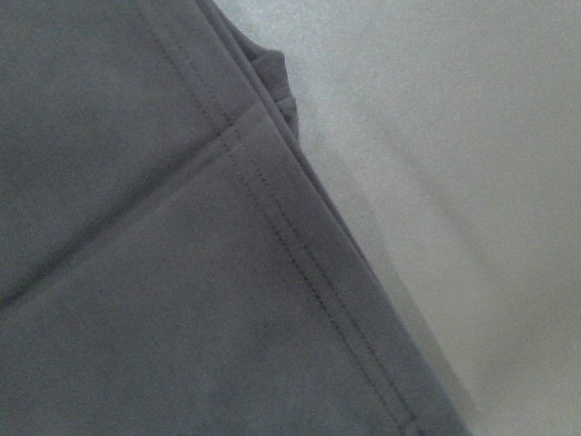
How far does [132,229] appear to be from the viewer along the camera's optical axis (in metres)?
0.155

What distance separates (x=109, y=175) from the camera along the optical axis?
158 mm

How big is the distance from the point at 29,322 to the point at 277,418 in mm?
97

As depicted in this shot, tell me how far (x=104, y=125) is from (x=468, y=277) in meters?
0.149

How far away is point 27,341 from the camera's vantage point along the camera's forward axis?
15.3 cm

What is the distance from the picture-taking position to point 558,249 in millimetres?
158

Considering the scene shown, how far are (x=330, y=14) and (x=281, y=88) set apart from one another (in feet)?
0.118

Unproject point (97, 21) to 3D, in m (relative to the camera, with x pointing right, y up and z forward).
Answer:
(-0.077, 0.077, 0.165)

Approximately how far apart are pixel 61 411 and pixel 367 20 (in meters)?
0.187

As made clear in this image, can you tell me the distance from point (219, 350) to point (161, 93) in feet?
0.324

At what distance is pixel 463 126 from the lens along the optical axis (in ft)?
0.532

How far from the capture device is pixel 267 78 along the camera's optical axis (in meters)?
0.162

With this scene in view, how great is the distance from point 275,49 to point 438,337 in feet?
0.416

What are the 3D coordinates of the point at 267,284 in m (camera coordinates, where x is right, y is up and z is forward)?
(-0.009, -0.025, 0.154)

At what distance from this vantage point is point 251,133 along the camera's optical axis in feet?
0.514

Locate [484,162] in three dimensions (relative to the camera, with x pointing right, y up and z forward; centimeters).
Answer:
(7.4, 2.1, 16.1)

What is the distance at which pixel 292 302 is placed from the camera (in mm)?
153

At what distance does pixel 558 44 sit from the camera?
164 millimetres
